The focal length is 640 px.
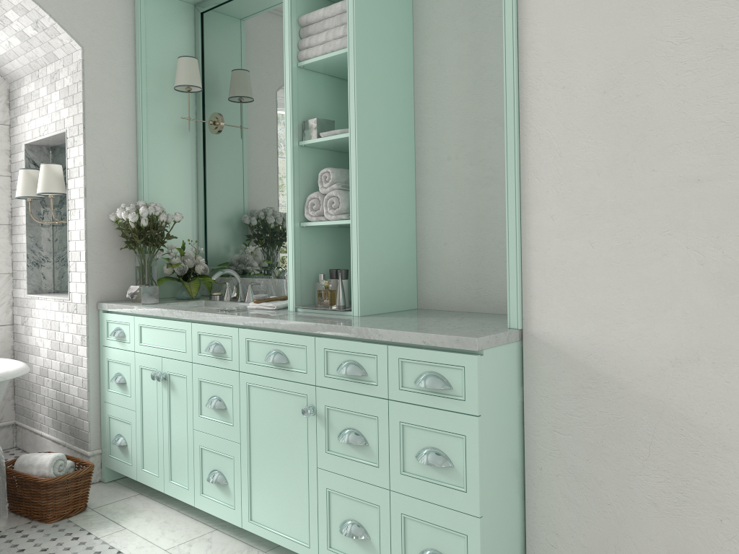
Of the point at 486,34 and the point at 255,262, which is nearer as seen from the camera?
the point at 486,34

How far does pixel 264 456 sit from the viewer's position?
2.99 meters

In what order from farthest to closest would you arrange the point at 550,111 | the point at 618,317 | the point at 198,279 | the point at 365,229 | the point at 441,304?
the point at 198,279 > the point at 441,304 > the point at 365,229 > the point at 550,111 > the point at 618,317

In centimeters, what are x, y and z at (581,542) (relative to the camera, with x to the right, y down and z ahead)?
(76, 104, 228)

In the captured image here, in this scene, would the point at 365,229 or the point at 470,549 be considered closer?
the point at 470,549

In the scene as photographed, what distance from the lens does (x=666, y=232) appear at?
208 centimetres

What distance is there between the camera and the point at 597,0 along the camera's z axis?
7.27 feet

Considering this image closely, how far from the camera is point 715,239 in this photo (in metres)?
1.98

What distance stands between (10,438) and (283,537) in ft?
9.78

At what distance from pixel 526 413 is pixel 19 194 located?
3.74 m

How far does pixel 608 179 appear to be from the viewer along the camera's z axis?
7.22ft

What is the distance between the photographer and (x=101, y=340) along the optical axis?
405 cm

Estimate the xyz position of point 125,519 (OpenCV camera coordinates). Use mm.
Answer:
(-1329, 1468, 3480)

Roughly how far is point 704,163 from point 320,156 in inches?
75.9

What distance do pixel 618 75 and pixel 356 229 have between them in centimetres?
130

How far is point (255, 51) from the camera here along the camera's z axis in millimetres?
4122

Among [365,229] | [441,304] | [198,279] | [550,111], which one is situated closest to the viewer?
[550,111]

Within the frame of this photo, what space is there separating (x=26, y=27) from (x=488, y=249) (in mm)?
3275

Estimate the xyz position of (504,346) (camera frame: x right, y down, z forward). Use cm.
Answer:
(50, 35, 235)

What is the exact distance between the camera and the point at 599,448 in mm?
2232

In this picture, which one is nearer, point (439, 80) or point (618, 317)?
point (618, 317)

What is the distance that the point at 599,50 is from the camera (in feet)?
7.27

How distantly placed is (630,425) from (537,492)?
18.3 inches
